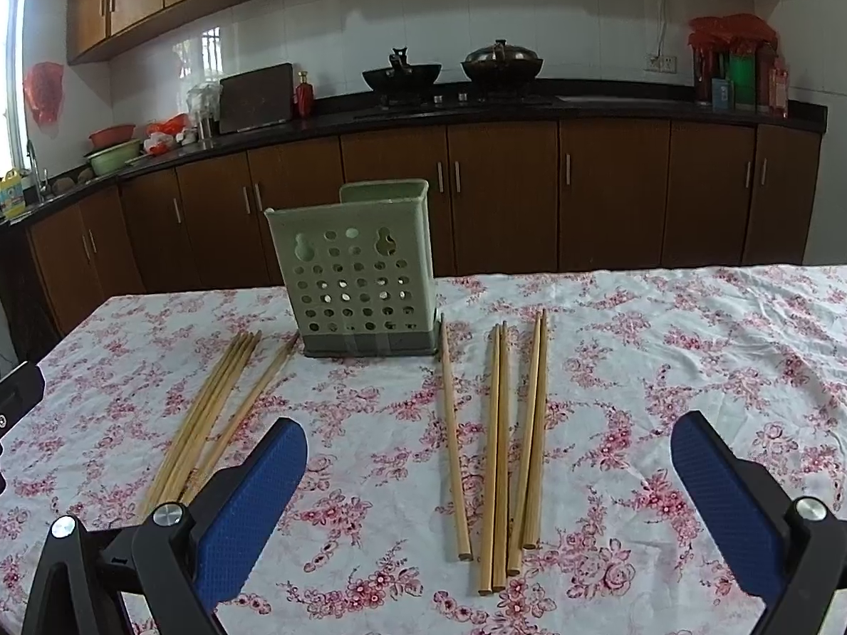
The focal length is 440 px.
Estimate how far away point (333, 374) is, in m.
0.352
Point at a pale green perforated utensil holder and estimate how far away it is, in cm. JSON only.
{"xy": [354, 259], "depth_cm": 33.3}
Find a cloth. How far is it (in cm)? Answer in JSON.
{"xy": [820, 375], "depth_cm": 30.0}
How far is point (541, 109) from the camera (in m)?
1.347
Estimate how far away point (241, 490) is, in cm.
7.7
